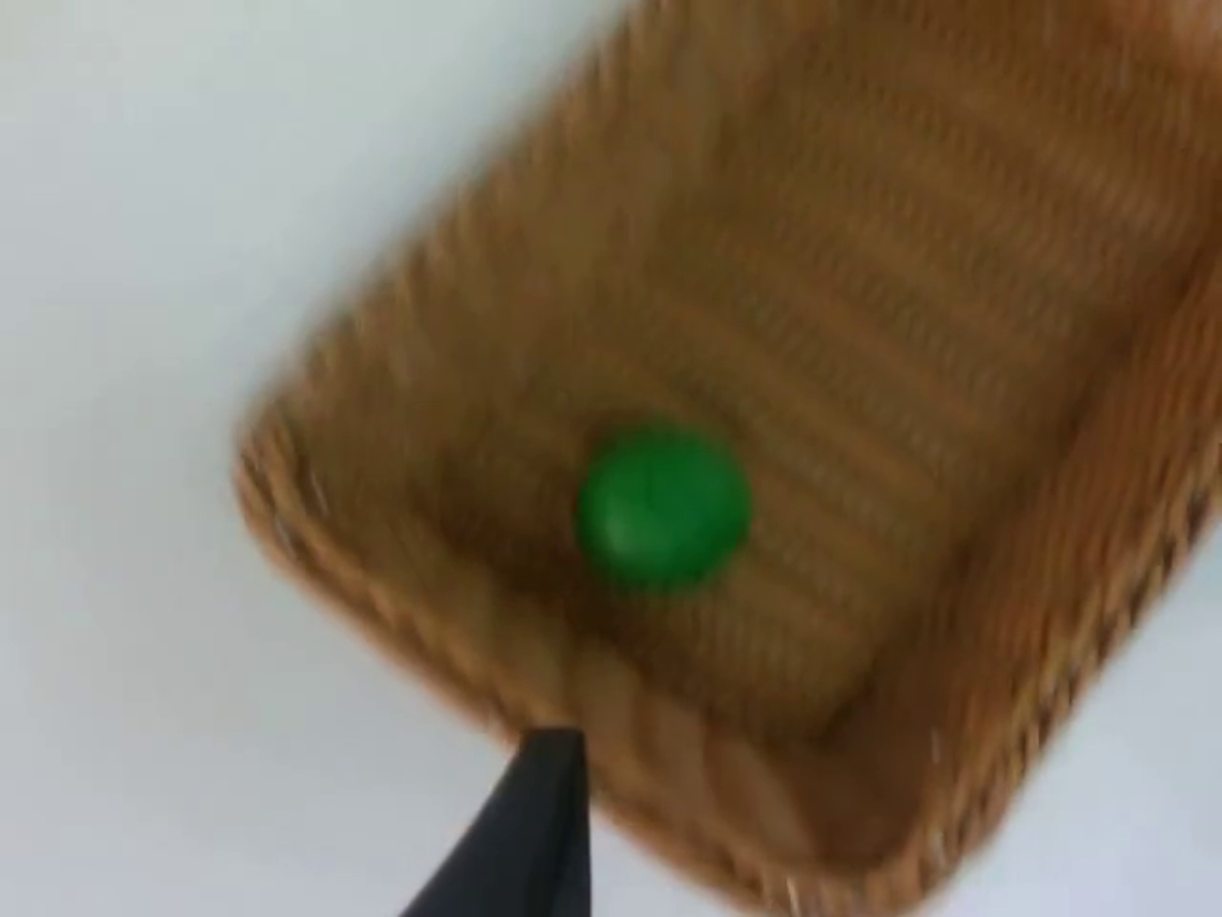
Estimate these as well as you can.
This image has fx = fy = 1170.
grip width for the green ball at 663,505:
1.7 inches.
